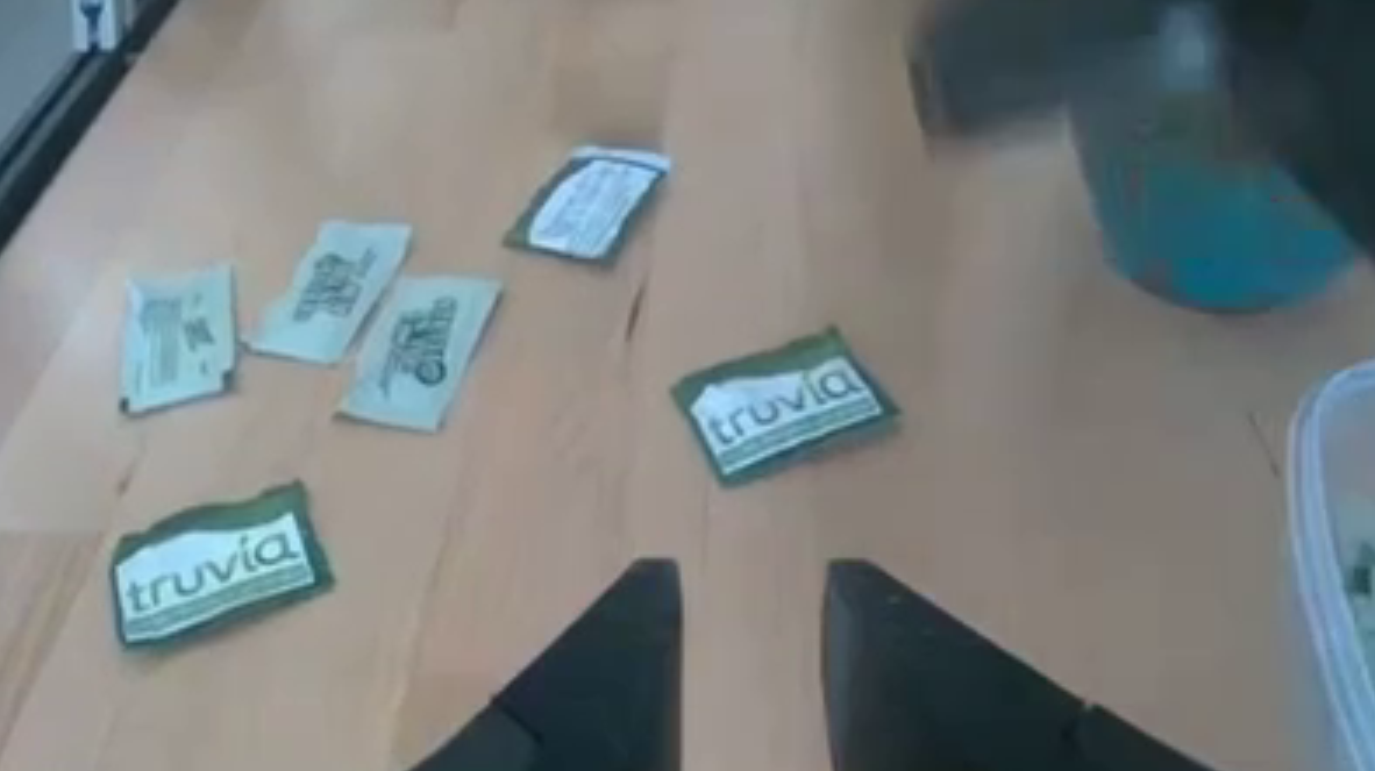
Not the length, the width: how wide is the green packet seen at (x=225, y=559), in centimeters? The width of the green packet seen at (x=225, y=559) is 5.0 centimeters.
